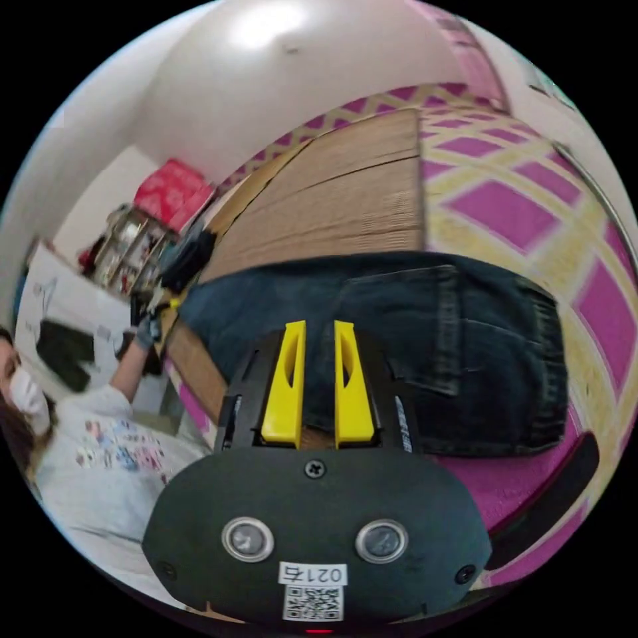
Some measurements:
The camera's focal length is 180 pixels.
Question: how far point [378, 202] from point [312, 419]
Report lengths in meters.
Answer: That's roughly 0.433 m.

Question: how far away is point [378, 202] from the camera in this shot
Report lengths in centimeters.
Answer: That's 35.2 cm.

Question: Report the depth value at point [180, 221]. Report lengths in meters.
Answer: Roughly 1.951 m.

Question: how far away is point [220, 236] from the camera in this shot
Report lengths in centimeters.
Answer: Close to 89.6 cm.

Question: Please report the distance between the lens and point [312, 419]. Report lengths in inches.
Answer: It's 8.4 in away.

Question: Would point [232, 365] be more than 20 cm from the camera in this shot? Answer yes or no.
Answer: Yes.

